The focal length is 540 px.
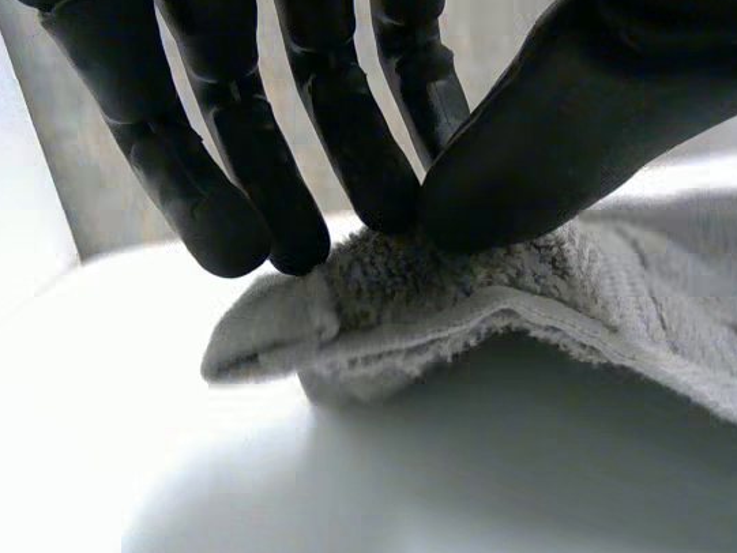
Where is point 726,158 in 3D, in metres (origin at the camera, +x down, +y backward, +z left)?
(-0.148, -0.654, -0.450)

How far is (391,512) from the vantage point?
0.22 meters

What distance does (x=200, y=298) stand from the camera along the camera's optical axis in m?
0.46

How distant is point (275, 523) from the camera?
0.720 ft

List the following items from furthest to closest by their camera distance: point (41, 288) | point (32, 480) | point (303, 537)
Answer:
point (41, 288) > point (32, 480) > point (303, 537)

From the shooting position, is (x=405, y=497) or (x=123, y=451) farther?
(x=123, y=451)

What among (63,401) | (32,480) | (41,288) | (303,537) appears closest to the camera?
(303,537)

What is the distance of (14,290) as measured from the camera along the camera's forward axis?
0.49m

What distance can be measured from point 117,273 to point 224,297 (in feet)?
0.57

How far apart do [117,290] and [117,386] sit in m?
0.19

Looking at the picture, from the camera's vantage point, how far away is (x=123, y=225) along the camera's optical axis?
0.63m

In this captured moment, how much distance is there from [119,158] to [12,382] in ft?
1.04

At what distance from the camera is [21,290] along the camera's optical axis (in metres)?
0.50

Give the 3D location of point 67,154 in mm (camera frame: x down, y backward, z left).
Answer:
(-134, -594, 330)

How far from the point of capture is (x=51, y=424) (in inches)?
12.06

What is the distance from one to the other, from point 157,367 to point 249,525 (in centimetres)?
16.7

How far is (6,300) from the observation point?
47.7 centimetres

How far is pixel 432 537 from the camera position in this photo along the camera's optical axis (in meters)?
0.20

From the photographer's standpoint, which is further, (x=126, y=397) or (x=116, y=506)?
(x=126, y=397)

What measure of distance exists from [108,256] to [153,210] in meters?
0.07

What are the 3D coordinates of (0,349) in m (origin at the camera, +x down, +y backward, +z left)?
(0.056, -0.415, 0.282)

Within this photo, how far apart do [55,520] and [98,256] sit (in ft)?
1.43

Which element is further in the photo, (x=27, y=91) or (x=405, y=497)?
(x=27, y=91)
